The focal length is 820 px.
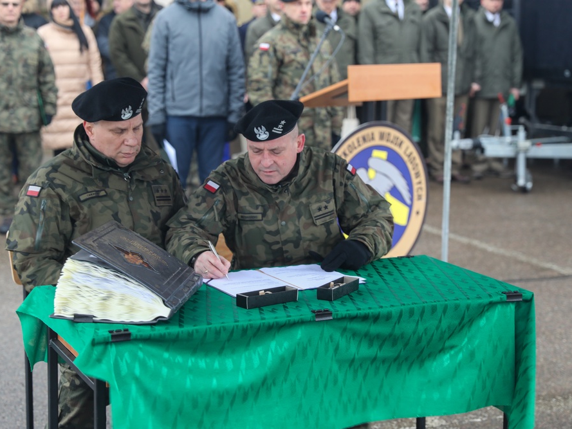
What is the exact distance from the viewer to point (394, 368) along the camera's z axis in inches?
103

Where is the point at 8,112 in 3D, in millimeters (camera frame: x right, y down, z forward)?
(-2268, -831, 6717)

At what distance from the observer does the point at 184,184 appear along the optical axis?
6616mm

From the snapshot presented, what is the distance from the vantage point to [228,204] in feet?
10.5

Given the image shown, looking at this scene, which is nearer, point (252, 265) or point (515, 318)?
point (515, 318)

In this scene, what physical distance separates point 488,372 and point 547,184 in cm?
725

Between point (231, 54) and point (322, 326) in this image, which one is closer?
point (322, 326)

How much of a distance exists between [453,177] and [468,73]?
1.21 meters

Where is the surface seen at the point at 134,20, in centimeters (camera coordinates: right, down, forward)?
(-148, -189, 800)

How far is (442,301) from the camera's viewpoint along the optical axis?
2606mm

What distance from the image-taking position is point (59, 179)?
2961 millimetres

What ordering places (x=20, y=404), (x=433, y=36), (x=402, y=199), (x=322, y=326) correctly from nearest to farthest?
(x=322, y=326) → (x=20, y=404) → (x=402, y=199) → (x=433, y=36)

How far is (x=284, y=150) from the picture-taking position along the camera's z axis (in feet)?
10.3

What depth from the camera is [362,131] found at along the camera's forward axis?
4749mm

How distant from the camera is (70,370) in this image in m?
2.85

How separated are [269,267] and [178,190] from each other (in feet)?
1.68

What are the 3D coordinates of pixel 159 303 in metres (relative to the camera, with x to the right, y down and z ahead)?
(-0.36, 0.26, 2.36)

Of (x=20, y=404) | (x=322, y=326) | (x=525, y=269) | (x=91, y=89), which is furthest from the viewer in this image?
(x=525, y=269)

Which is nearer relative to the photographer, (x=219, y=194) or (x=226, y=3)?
(x=219, y=194)

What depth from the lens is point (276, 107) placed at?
10.3 feet

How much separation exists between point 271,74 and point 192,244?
3136mm

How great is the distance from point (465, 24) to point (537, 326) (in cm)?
565

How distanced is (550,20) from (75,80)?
5.97 m
